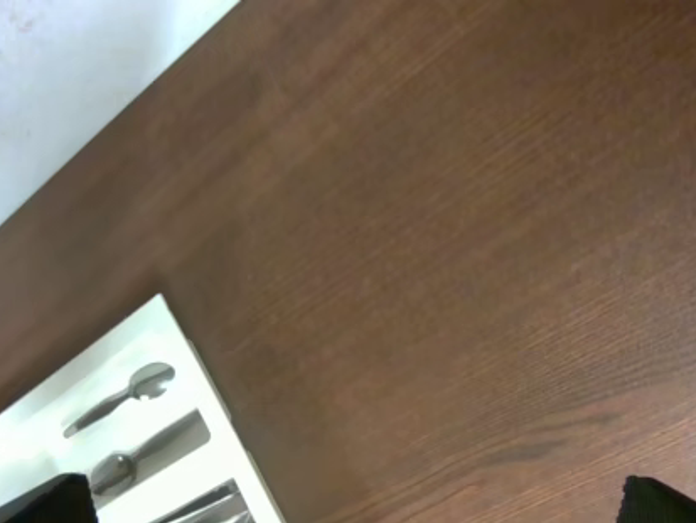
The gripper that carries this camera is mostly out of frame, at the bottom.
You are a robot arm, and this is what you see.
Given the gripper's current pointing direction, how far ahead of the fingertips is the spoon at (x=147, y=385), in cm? 32.1 cm forward.
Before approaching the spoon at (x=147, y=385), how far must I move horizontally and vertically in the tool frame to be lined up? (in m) The gripper should go 0.176 m left and 0.187 m down.
